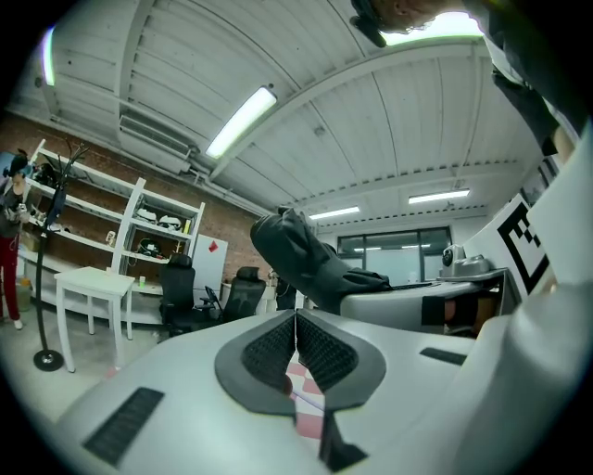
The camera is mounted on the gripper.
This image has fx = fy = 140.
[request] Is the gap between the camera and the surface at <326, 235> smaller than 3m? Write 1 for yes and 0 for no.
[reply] 0
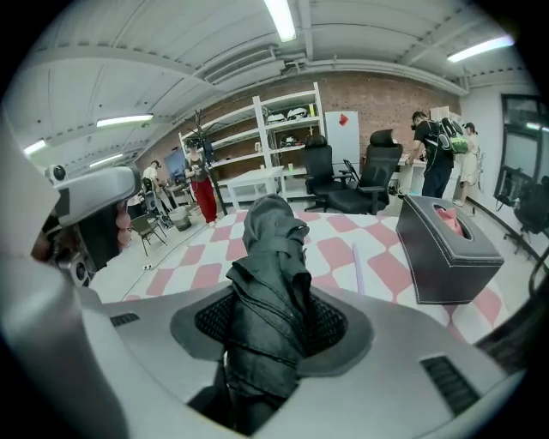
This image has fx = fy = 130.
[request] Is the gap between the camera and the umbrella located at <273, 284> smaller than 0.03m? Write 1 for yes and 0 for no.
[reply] 0
